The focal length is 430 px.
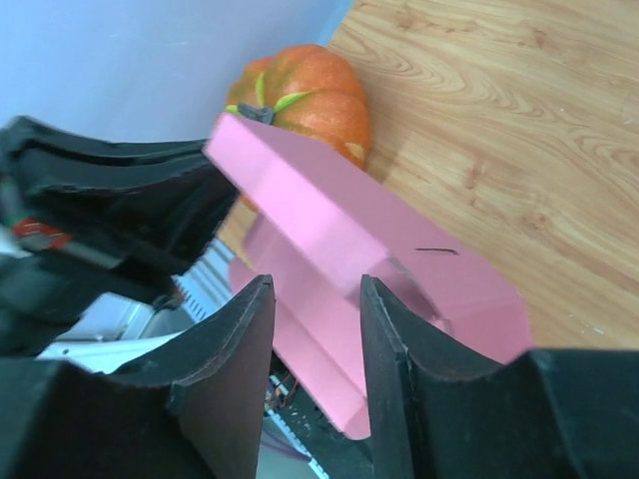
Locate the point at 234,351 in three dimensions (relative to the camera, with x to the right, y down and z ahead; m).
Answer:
(-0.017, 0.022, 0.084)

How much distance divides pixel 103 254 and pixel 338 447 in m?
0.443

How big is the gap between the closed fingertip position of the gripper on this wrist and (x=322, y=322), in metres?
0.119

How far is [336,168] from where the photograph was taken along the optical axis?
0.699ft

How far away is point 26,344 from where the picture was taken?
0.202 metres

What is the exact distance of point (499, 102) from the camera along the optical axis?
517 mm

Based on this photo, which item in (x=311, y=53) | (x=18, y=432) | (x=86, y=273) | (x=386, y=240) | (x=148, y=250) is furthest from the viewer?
(x=311, y=53)

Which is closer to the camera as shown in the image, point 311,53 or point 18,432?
point 18,432

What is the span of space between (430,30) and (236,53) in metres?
0.284

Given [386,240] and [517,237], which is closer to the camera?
[386,240]

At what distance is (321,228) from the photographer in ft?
0.546

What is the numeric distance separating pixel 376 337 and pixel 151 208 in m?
0.149

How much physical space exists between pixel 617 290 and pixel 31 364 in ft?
1.651

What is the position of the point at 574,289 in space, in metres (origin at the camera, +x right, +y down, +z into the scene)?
(0.263, 0.052, 0.441)

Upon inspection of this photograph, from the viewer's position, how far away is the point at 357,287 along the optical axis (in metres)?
0.154

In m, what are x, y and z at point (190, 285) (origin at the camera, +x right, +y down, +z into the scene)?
(-0.218, 0.078, 0.720)

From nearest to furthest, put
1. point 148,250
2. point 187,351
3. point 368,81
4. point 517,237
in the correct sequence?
point 187,351
point 148,250
point 517,237
point 368,81

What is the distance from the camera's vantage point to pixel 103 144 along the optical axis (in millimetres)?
203

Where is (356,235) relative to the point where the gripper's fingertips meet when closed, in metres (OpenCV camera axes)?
(0.021, -0.019, 0.008)

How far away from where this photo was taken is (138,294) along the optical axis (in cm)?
21.5

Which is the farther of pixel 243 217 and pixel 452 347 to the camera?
pixel 243 217

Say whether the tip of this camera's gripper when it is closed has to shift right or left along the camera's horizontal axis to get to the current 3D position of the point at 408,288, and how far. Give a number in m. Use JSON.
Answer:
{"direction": "right", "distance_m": 0.038}

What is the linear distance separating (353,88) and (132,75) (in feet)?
0.962

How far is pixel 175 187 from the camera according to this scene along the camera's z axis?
21.1cm

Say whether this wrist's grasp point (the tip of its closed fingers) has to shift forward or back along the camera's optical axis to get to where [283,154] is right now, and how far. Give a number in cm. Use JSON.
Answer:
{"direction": "forward", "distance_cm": 4.4}

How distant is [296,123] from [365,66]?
7.85 inches

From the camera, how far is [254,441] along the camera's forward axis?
107 millimetres
